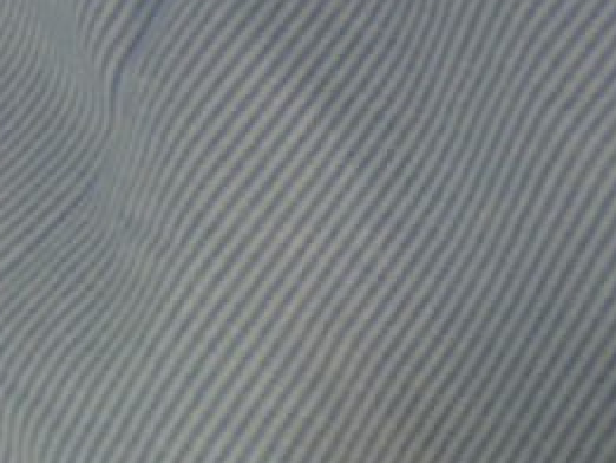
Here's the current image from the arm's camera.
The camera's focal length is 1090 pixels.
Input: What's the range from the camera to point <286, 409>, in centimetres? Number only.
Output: 16.4
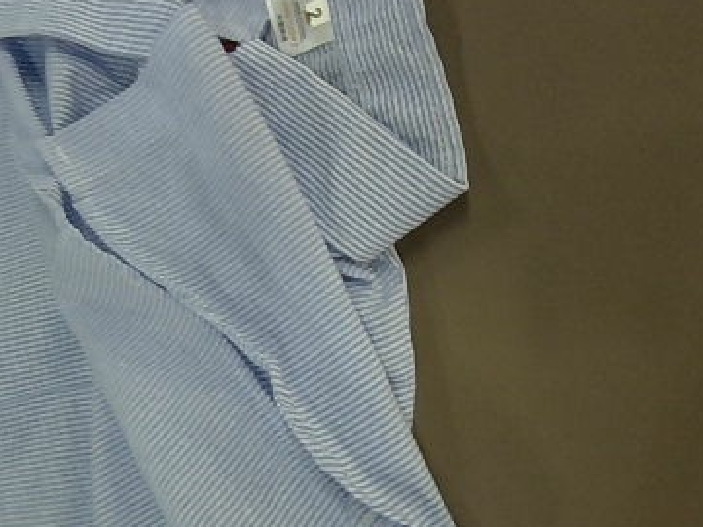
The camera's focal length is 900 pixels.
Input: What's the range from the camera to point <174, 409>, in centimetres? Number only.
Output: 35.6
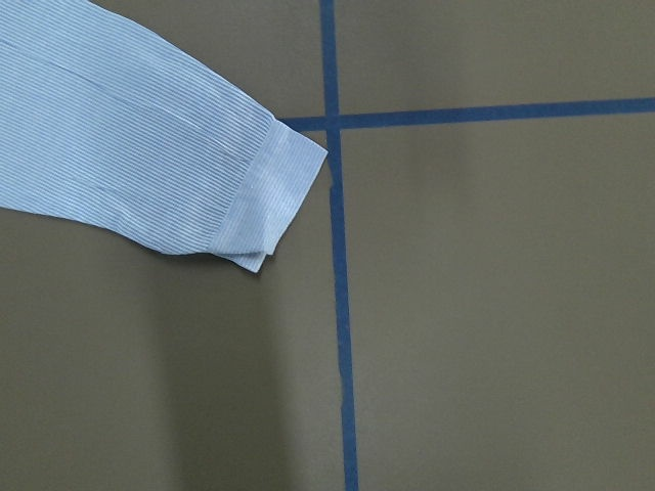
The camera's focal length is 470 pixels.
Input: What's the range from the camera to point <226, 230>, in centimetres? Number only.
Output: 33.2
